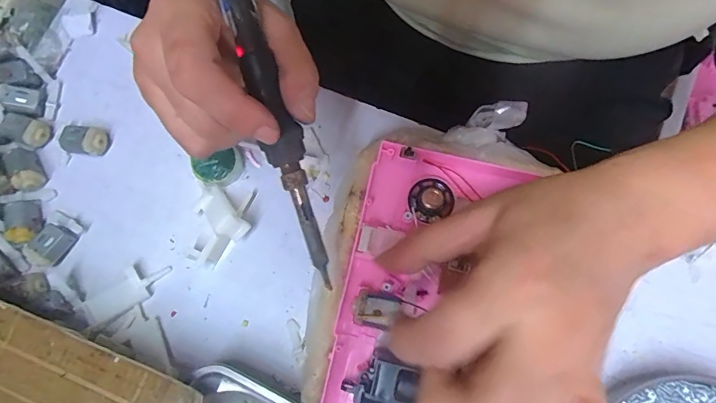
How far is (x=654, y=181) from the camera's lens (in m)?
0.19

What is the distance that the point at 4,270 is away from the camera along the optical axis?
0.28 m

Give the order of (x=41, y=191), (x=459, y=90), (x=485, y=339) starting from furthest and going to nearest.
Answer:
(x=459, y=90) > (x=41, y=191) > (x=485, y=339)

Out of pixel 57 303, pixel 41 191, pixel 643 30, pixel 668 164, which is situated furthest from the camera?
pixel 41 191

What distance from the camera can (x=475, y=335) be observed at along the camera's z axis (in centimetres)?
15.7

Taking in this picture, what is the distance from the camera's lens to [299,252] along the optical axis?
290 mm

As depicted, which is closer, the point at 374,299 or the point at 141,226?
the point at 374,299

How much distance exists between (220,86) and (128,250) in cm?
17.8

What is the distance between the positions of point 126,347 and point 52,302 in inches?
2.16

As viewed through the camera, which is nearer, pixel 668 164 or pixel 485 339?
pixel 485 339

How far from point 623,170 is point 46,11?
16.63 inches

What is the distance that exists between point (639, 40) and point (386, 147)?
0.15 meters

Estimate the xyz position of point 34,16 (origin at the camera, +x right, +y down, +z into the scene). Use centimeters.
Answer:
(-25.4, -14.5, 33.0)

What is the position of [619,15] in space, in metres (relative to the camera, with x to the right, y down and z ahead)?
(0.135, -0.096, 0.217)

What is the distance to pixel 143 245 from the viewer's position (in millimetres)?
293

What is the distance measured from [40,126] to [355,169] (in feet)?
0.75

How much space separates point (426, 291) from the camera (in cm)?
25.5

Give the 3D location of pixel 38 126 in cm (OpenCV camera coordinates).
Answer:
(-22.7, -5.3, 29.9)

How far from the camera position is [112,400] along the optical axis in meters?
0.22

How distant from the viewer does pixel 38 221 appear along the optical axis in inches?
11.44

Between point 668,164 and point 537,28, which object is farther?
point 537,28

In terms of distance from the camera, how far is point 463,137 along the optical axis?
27.9cm

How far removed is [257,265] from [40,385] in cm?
13.2
